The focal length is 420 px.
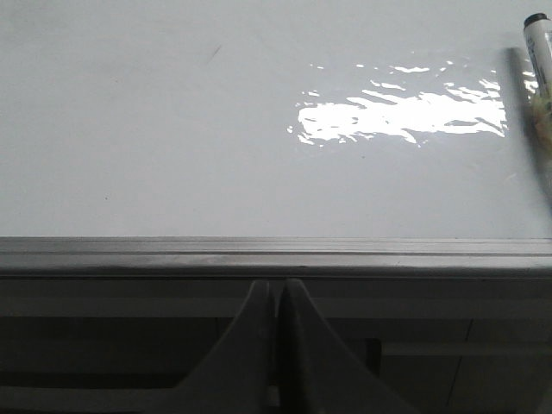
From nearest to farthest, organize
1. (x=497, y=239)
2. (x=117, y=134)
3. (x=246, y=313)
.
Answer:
(x=246, y=313), (x=497, y=239), (x=117, y=134)

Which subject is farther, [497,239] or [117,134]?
[117,134]

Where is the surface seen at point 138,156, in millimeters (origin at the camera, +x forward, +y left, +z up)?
(268, 87, 21)

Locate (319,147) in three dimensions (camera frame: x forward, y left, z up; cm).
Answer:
(26.9, -2.7, 2.7)

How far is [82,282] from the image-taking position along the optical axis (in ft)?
0.82

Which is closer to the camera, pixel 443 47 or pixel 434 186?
pixel 434 186

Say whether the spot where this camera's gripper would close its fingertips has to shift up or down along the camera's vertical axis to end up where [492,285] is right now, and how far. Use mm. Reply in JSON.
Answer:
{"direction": "down", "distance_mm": 23}

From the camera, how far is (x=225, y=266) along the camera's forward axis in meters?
0.24

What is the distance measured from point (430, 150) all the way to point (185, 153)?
15.4 centimetres

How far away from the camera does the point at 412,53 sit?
0.28 m

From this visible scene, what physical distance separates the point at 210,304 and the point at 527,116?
0.765 ft

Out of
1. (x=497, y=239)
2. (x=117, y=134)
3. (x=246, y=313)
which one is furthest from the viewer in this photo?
(x=117, y=134)

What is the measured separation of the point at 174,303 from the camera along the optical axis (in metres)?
0.27

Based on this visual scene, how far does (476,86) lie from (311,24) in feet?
0.38

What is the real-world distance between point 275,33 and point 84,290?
20.5 centimetres

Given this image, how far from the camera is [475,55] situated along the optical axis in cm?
28.4

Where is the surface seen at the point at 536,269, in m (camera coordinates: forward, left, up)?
(0.243, -0.147, -0.045)

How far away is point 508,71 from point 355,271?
6.59 inches

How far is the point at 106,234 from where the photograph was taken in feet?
0.84

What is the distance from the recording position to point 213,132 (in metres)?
0.27

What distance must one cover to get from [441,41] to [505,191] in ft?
0.35

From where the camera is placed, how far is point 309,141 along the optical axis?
0.886 feet

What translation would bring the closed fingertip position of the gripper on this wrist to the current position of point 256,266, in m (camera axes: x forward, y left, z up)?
(0.124, 0.011, -0.011)

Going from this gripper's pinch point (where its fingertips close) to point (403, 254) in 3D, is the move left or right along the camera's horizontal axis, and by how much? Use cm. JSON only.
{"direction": "right", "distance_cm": 7.3}

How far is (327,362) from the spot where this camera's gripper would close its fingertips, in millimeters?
43

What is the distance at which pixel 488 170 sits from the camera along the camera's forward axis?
26.3 centimetres

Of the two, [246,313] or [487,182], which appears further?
[487,182]
